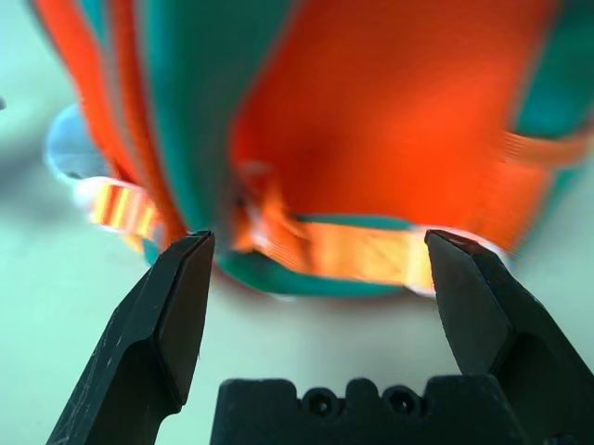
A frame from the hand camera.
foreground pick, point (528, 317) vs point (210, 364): point (528, 317)
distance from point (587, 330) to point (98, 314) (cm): 30.4
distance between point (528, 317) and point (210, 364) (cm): 18.5
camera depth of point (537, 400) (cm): 7.4
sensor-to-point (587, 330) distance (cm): 20.5
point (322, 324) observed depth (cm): 22.3
